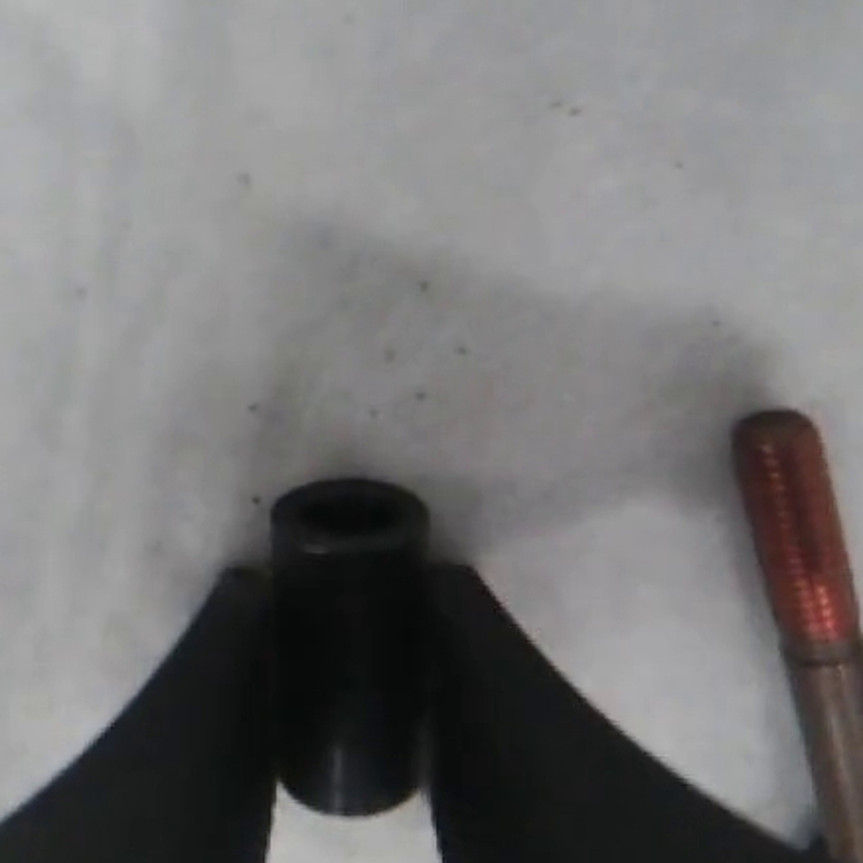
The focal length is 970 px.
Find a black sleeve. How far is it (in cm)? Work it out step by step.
Position in the image: (350, 686)
Opposite edges: (342, 814), (351, 478)
Size in pixels = √((351 - 342)² + (814 - 478)²) = 336 px
Real size ≈ 3.7 cm
Depth = focal length · real size / size in pixels = 970 · 3.7 / 336 = 10.7 cm
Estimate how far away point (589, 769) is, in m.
0.073
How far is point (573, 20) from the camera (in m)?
0.107
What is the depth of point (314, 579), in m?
0.103
